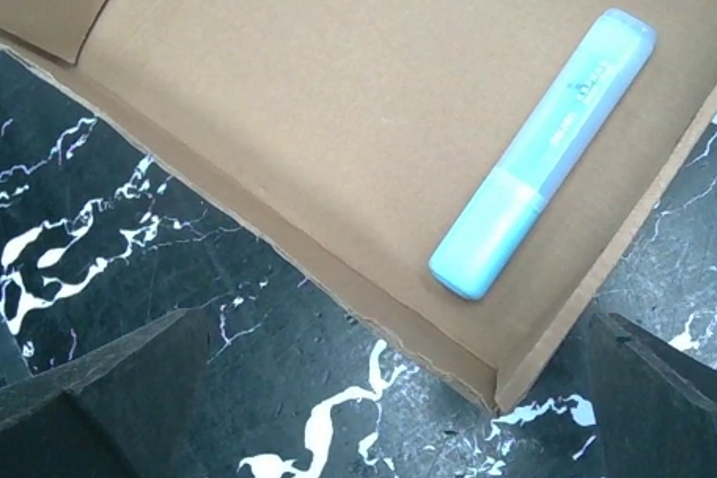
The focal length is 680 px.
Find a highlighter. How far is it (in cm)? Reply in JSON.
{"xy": [614, 51], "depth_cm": 24.4}
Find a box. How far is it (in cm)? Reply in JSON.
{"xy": [312, 19], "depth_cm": 28.7}
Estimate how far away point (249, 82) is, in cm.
29.1
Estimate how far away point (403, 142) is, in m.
0.273
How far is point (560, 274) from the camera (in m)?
0.254
